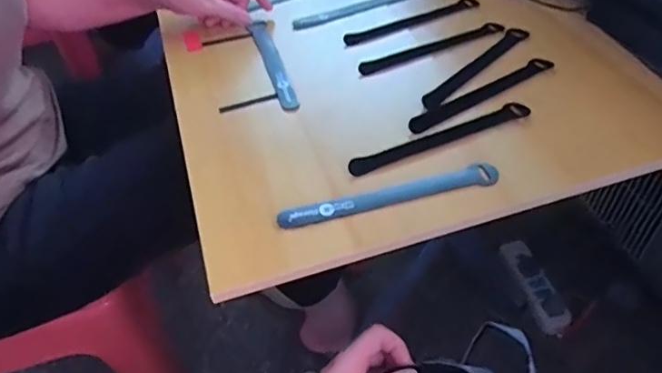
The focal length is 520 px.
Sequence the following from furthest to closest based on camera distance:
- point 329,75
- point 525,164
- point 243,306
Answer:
point 243,306 → point 329,75 → point 525,164

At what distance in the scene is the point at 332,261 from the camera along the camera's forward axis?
42.4 cm

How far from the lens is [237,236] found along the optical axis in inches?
17.18

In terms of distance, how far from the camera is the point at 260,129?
0.546 meters

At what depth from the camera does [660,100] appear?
0.565m

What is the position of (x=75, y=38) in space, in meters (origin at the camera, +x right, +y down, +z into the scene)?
(-0.589, -0.340, 1.205)

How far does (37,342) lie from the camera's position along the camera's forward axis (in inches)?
26.10

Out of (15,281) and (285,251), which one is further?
(15,281)

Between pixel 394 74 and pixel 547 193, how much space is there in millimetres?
236

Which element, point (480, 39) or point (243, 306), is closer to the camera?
point (480, 39)

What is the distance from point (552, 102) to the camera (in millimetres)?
564

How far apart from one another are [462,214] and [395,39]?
30.9cm

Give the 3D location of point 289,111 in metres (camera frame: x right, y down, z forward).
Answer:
(-0.046, -0.082, 0.572)

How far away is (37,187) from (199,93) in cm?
20.5

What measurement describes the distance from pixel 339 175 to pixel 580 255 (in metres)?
0.803

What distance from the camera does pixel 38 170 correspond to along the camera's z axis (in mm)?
604

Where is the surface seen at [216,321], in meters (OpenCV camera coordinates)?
(-0.210, 0.247, 0.959)

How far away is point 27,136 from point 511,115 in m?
0.542

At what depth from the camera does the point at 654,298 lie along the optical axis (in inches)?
38.46

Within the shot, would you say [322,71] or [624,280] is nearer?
[322,71]

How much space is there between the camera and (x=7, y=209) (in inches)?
21.87

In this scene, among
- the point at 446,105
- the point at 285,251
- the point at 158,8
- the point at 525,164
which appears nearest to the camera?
the point at 285,251

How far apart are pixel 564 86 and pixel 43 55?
1.088 m
